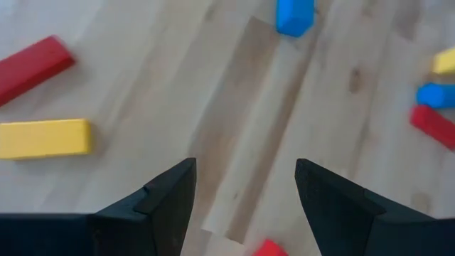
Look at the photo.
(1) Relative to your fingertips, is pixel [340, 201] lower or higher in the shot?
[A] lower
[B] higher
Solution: A
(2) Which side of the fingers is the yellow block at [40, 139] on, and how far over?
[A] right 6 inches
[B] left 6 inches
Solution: B
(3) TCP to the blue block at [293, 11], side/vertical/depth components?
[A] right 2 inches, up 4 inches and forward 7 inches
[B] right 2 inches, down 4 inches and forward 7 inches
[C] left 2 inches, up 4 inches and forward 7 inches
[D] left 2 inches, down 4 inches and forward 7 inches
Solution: A
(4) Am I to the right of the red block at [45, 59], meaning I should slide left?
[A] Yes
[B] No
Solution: A
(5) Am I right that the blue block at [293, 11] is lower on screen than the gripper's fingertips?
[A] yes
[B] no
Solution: B
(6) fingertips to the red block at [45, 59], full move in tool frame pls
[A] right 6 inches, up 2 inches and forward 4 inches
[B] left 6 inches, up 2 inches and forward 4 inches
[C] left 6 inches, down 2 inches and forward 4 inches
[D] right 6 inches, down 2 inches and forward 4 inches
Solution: B
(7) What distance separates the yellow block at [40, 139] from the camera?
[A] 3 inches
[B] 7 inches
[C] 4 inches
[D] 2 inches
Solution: B
